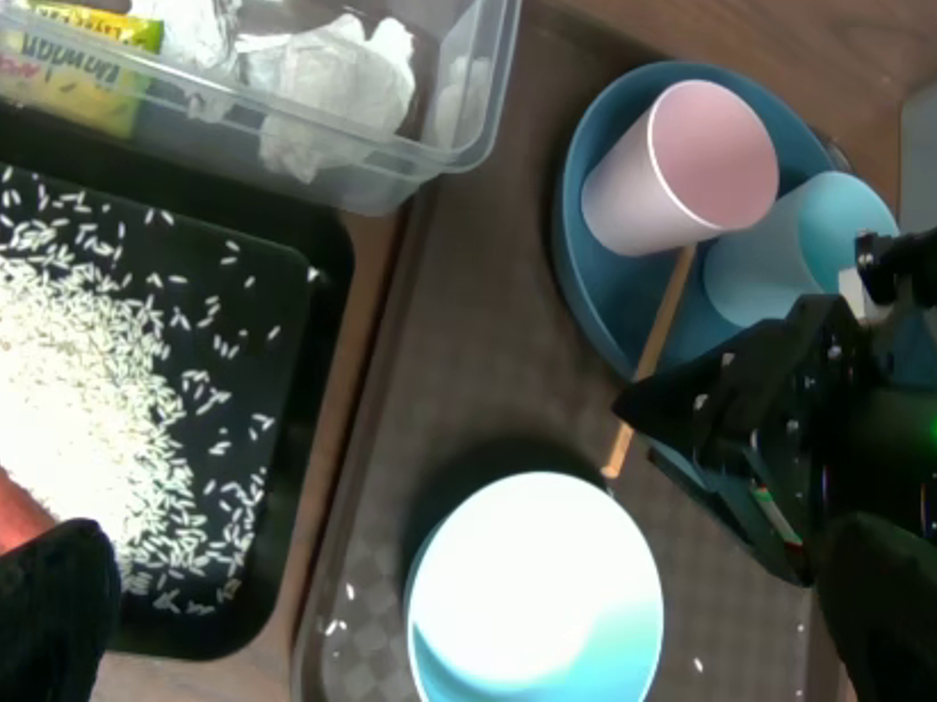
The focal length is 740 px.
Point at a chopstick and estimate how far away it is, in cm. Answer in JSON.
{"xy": [671, 301], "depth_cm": 38.4}
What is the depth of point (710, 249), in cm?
43.9
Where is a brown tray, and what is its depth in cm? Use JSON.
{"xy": [493, 379], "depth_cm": 37.9}
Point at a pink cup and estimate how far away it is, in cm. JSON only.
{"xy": [680, 185], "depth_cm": 34.6}
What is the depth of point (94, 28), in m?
0.33
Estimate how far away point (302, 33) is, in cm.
37.7
